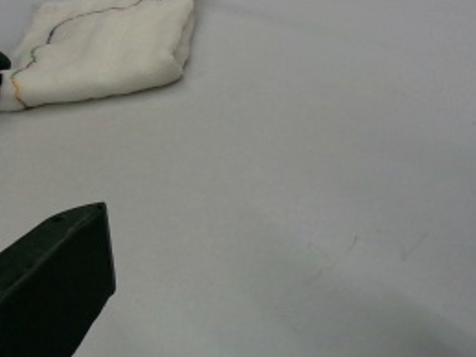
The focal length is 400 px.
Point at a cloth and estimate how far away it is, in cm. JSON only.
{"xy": [103, 46], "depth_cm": 25.8}
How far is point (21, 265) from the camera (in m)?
0.064
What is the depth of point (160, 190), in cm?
18.9
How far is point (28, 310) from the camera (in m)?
0.062
